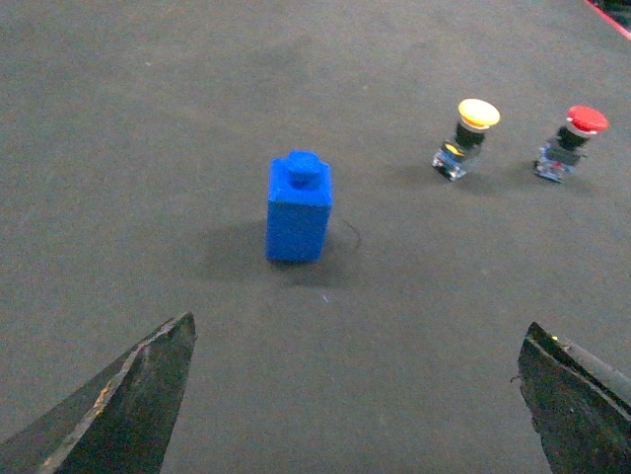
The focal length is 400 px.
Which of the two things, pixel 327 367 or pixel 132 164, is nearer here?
pixel 327 367

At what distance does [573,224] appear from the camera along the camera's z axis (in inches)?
16.54

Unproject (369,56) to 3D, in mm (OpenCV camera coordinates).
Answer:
(71, -299, 625)

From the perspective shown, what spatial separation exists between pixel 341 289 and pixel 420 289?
68 mm

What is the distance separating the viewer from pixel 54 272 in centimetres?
29.8

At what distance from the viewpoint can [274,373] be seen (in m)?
0.274

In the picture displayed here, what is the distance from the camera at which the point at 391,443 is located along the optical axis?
0.849 ft

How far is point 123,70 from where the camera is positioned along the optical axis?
0.496 metres

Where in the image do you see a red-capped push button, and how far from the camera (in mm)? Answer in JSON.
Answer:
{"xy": [571, 141], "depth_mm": 432}

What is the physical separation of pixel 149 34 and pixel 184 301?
0.467 m

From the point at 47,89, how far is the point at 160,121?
13.9 cm

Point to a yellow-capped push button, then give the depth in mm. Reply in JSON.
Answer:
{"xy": [468, 136], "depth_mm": 403}

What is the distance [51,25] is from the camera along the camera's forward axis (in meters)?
0.548

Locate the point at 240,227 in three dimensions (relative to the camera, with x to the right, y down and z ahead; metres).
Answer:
(-0.074, -0.016, 0.351)

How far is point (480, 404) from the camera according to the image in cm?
28.1

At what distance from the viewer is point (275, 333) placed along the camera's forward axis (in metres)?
0.293

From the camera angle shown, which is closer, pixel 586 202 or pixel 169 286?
pixel 169 286

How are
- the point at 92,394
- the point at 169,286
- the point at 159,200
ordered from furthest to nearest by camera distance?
the point at 159,200
the point at 169,286
the point at 92,394
